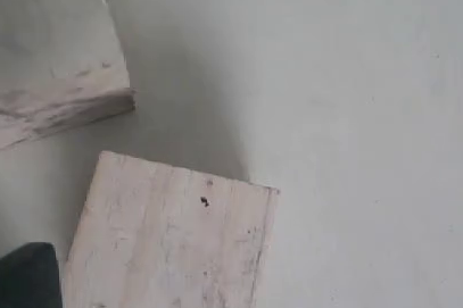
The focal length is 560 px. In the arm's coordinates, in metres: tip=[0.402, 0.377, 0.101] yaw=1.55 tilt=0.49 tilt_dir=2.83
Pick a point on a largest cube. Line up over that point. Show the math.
Largest cube: pixel (6, 15)
Where the gripper would land: (252, 254)
Error right in the picture ≈ -0.072 m
Error up in the picture ≈ 0.067 m
Picture right, in the arm's axes = (cos(yaw), sin(yaw)) = (cos(1.55), sin(1.55)) = (0.021, 1.000)
Picture up, in the arm's axes = (-sin(yaw), cos(yaw)) = (-1.000, 0.021)
Move = error right * picture right + error up * picture up = -0.072 * (0.021, 1.000) + 0.067 * (-1.000, 0.021) = (-0.069, -0.071) m
New position = tip + move = (0.402, 0.377) + (-0.069, -0.071) = (0.333, 0.306) m
Distance to move = sqrt((-0.069)^2 + (-0.071)^2) = 0.099 m
Lined up to begin with (within 0.02 m)? 0.099 >= 0.02, so no
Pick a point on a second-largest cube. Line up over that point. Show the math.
Second-largest cube: pixel (171, 275)
Where the gripper would land: (252, 254)
Error right in the picture ≈ -0.023 m
Error up in the picture ≈ -0.005 m
Picture right, in the arm's axes = (cos(yaw), sin(yaw)) = (cos(1.55), sin(1.55)) = (0.021, 1.000)
Picture up, in the arm's axes = (-sin(yaw), cos(yaw)) = (-1.000, 0.021)
Move = error right * picture right + error up * picture up = -0.023 * (0.021, 1.000) + (-0.005) * (-1.000, 0.021) = (0.005, -0.023) m
New position = tip + move = (0.402, 0.377) + (0.005, -0.023) = (0.407, 0.354) m
Distance to move = sqrt(0.005^2 + (-0.023)^2) = 0.024 m
Lined up to begin with (within 0.02 m)? 0.024 >= 0.02, so no
